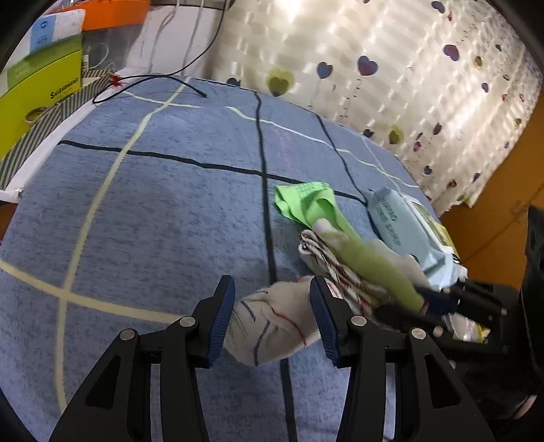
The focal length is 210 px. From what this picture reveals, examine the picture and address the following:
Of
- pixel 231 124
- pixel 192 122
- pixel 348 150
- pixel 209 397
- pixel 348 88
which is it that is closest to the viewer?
pixel 209 397

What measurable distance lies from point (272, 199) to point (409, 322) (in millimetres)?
171

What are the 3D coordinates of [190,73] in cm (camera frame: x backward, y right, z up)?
(-37.8, -19.4, 37.6)

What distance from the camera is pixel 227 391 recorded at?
10.2 cm

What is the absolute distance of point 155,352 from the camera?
0.06m

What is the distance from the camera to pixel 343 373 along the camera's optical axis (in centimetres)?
13.5

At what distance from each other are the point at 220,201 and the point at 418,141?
0.85 meters

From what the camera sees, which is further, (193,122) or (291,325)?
(193,122)

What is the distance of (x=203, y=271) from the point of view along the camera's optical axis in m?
0.15

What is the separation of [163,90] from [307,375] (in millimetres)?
449

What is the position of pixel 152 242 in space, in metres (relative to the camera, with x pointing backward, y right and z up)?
(-0.141, -0.090, -0.011)

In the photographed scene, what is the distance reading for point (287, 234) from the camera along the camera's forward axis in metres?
0.20

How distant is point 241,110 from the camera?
324 millimetres

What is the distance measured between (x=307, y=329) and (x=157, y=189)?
165 mm

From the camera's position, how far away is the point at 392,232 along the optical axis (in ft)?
0.80

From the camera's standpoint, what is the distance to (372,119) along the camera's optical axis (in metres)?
0.55

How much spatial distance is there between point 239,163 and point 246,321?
18.0 centimetres

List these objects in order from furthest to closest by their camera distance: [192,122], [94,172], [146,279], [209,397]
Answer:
1. [192,122]
2. [94,172]
3. [146,279]
4. [209,397]

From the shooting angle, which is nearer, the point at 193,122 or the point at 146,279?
the point at 146,279

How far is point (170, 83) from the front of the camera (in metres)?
0.31

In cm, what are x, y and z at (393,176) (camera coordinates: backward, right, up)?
(-45.7, 31.5, 13.2)

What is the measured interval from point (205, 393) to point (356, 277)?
0.423 ft

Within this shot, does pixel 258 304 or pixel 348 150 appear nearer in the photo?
pixel 258 304
